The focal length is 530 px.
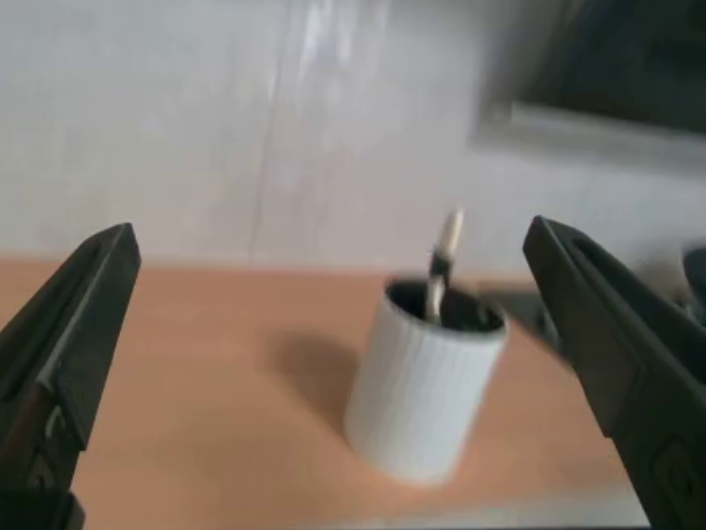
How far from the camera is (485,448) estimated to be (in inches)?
27.75

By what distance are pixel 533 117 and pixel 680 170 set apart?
645 mm

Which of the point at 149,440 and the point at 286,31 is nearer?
the point at 149,440

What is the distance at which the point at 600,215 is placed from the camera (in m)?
1.370

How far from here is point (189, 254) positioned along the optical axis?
1.004 metres

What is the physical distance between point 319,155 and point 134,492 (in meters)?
0.687

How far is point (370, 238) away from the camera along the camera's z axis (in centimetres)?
114.6

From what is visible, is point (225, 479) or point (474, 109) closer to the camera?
point (225, 479)

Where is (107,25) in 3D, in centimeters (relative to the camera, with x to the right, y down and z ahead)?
(-38.0, -37.2, 77.6)

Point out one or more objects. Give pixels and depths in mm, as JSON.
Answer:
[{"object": "holder", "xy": [424, 382], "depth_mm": 567}]

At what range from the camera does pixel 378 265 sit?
1.188 m

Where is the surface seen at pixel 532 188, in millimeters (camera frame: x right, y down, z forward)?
(401, -175, 1252)

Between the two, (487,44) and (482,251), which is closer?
(487,44)

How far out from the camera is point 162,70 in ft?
2.738

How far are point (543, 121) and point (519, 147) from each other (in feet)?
0.420

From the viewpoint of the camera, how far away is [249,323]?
2.736 ft

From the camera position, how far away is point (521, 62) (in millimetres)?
1084

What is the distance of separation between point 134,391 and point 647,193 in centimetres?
131.2
